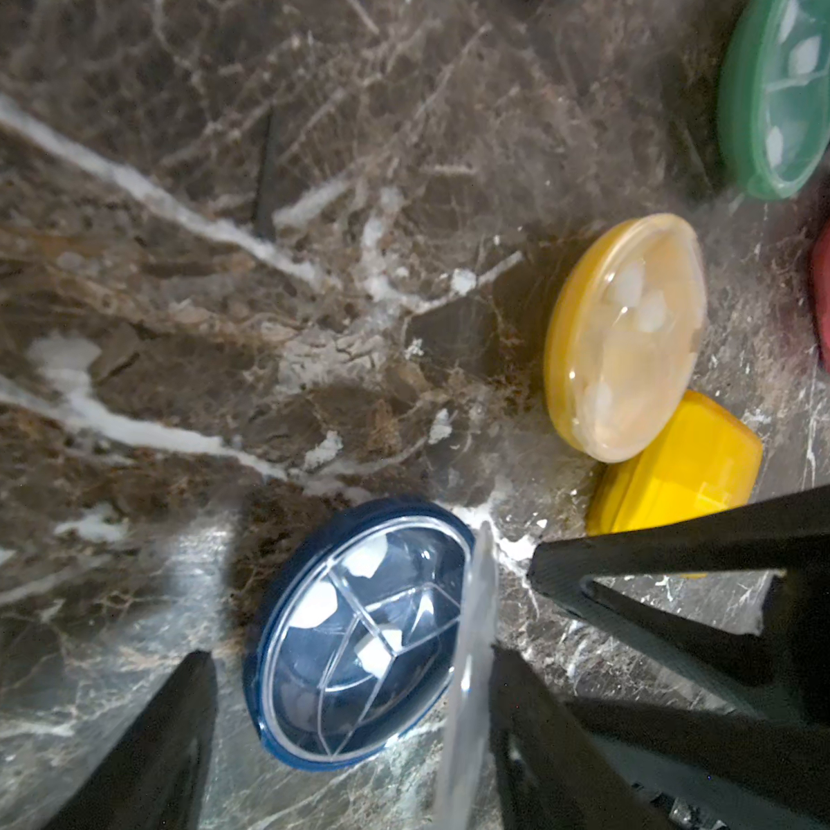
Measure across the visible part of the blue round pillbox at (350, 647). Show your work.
Real size: about 7.1 cm
Opposite edges: (328, 770), (377, 501)
Size in the image = sqrt((377 - 328)^2 + (770 - 501)^2) = 273 px
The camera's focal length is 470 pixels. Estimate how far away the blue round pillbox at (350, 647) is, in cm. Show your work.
Depth = focal length * real size / size in the image = 470 * 7.1 / 273 = 12.2 cm
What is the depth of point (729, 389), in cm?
23.6
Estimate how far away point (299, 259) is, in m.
0.105
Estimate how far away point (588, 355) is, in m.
0.137
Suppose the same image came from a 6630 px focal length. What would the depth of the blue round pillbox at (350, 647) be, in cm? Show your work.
Depth = focal length * real size / size in the image = 6630 * 7.1 / 273 = 172.4 cm
